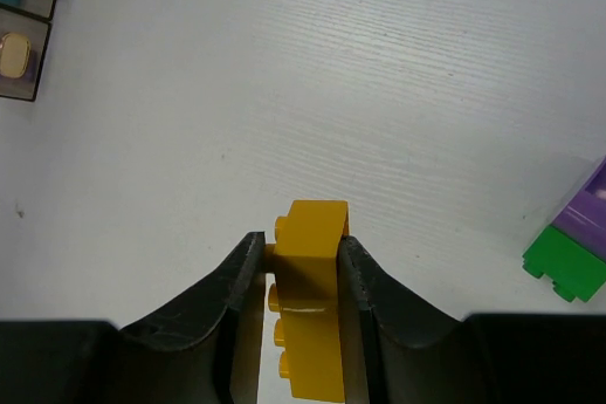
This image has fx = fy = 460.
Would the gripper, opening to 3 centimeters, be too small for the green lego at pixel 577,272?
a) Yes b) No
b)
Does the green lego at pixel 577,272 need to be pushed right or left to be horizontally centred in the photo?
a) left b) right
a)
